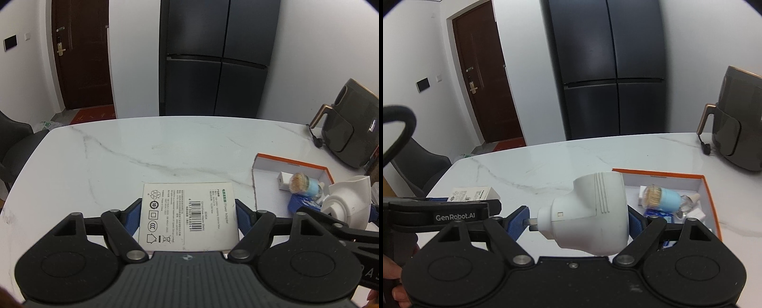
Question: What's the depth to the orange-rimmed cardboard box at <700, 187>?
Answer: 33.1 centimeters

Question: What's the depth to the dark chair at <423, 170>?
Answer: 103.6 centimeters

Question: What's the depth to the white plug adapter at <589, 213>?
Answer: 9.6 centimeters

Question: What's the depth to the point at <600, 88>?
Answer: 118.8 centimeters

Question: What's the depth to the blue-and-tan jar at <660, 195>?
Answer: 28.1 centimeters

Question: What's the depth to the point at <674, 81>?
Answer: 105.4 centimeters

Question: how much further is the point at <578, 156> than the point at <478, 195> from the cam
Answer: 36.4 centimeters

